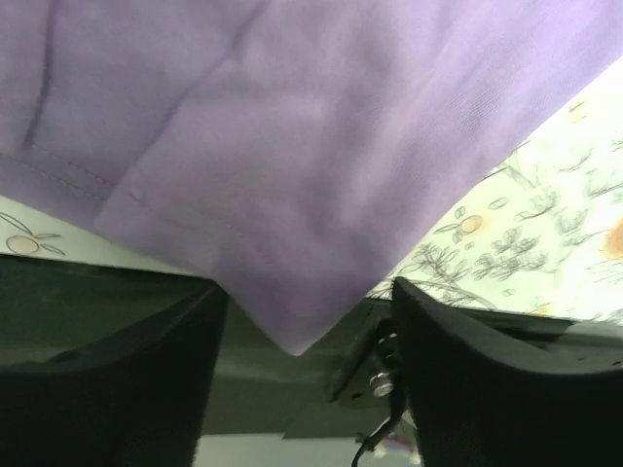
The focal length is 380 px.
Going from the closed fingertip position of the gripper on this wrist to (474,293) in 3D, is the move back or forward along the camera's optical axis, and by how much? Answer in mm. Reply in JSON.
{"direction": "forward", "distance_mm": 34}

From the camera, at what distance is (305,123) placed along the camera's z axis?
0.114 meters

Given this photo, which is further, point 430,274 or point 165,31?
point 430,274

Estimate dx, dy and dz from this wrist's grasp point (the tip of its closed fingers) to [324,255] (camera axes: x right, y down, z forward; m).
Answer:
(0.006, -0.012, -0.001)

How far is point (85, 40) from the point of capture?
9.0cm

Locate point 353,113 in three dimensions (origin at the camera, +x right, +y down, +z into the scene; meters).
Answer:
(0.013, -0.037, 0.115)

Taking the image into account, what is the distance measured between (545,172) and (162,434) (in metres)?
0.153

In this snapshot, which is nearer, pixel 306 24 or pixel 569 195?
pixel 306 24

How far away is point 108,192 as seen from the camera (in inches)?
4.52

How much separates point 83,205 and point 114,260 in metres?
0.023

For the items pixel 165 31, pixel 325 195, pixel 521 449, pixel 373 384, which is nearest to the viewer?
pixel 521 449

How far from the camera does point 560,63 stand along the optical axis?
0.387ft

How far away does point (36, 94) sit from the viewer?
0.312 ft

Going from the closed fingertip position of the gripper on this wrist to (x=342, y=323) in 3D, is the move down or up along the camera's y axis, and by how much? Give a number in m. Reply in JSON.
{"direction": "down", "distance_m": 0.021}

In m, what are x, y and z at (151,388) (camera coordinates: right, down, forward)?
(-0.034, 0.032, 0.080)

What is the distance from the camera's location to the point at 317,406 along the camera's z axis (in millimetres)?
218

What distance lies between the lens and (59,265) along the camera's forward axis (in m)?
0.127

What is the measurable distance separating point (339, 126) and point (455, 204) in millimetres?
59

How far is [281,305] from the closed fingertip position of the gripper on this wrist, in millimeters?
13

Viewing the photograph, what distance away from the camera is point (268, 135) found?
0.374ft

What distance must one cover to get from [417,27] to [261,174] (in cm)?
6.1

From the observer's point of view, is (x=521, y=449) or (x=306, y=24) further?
(x=306, y=24)

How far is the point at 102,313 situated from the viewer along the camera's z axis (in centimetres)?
14.4

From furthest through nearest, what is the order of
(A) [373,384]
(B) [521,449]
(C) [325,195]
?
(A) [373,384]
(C) [325,195]
(B) [521,449]

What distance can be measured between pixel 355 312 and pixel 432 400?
79mm

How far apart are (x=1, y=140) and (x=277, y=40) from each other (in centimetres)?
7.8

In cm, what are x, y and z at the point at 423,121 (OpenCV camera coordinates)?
(3.6, -3.7, 12.1)
